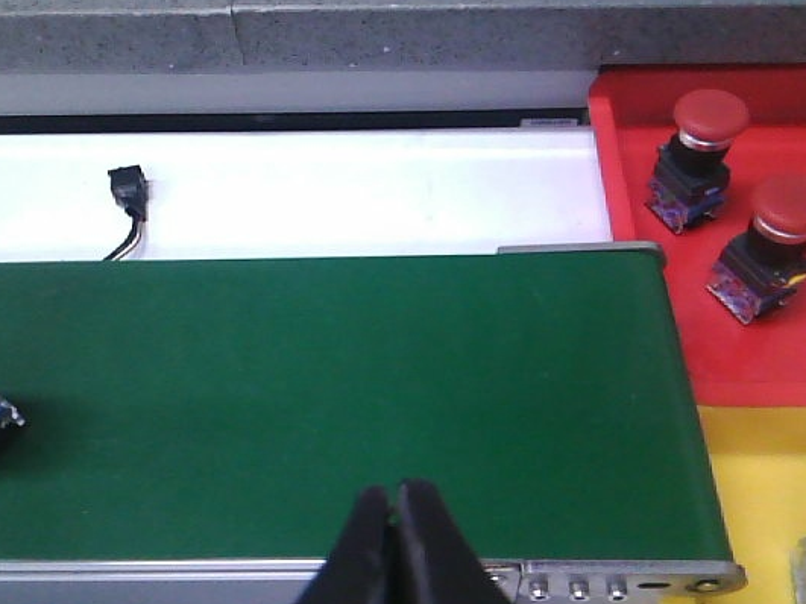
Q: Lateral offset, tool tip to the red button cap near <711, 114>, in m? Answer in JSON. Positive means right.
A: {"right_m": 0.161}
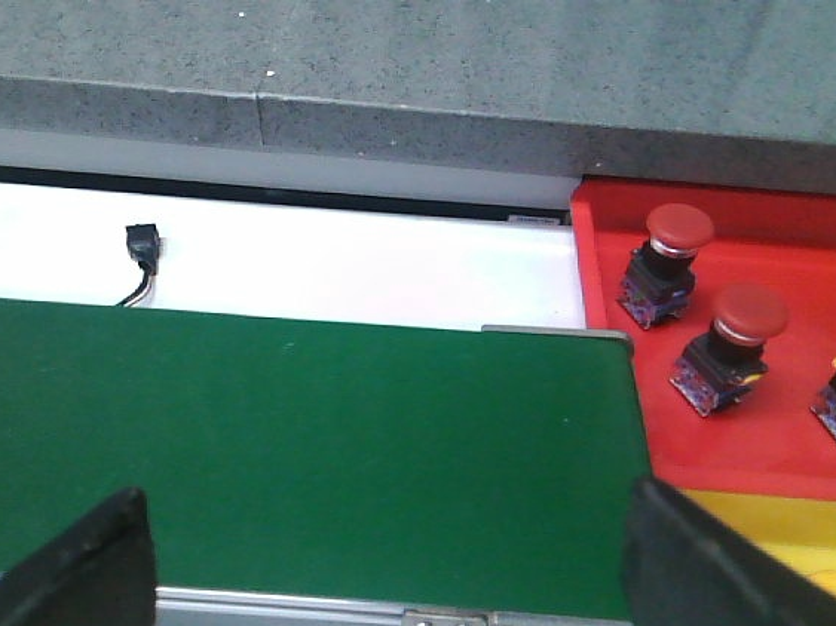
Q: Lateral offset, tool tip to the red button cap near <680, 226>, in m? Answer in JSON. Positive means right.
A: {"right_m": 0.166}
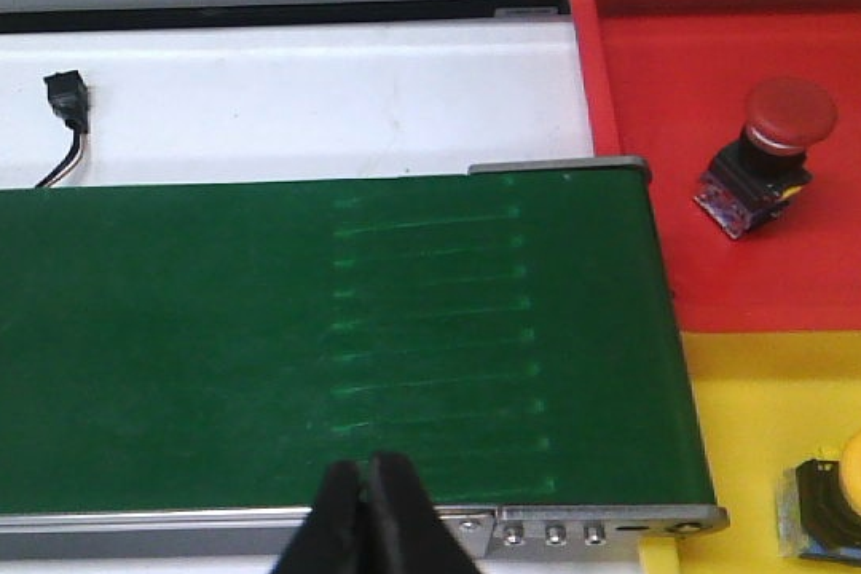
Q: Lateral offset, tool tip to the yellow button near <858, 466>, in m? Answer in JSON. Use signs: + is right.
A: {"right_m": 0.166}
